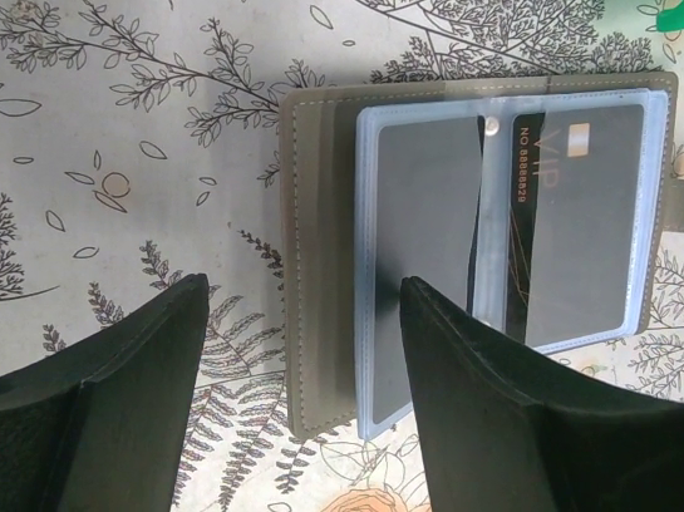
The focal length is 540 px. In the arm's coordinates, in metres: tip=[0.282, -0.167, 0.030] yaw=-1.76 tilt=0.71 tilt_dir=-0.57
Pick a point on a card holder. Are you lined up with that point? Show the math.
Card holder: pixel (319, 111)
Spot straight below the gripper: (304, 284)
Gap right in the image ~ 0.003 m
Gap up in the image ~ 0.047 m
Image right, in the arm's axes = (cos(yaw), sin(yaw)) = (cos(-1.76), sin(-1.76)) = (-0.188, -0.982)
Image up, in the arm's axes = (-sin(yaw), cos(yaw)) = (0.982, -0.188)
Move = gap right * image right + gap up * image up = 0.003 * (-0.188, -0.982) + 0.047 * (0.982, -0.188) = (0.046, -0.012) m
New position = tip + move = (0.282, -0.167) + (0.046, -0.012) = (0.328, -0.179) m
Length of the move = sqrt(0.046**2 + (-0.012)**2) = 0.048 m
Lined up (within 0.02 m)? 0.048 >= 0.02, so no
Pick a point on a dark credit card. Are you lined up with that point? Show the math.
Dark credit card: pixel (574, 178)
Spot straight below the gripper: (304, 284)
Gap right in the image ~ 0.100 m
Gap up in the image ~ 0.024 m
Image right, in the arm's axes = (cos(yaw), sin(yaw)) = (cos(-1.76), sin(-1.76)) = (-0.188, -0.982)
Image up, in the arm's axes = (-sin(yaw), cos(yaw)) = (0.982, -0.188)
Move = gap right * image right + gap up * image up = 0.100 * (-0.188, -0.982) + 0.024 * (0.982, -0.188) = (0.005, -0.103) m
New position = tip + move = (0.282, -0.167) + (0.005, -0.103) = (0.287, -0.270) m
Length of the move = sqrt(0.005**2 + (-0.103)**2) = 0.103 m
Lined up (within 0.02 m)? 0.103 >= 0.02, so no
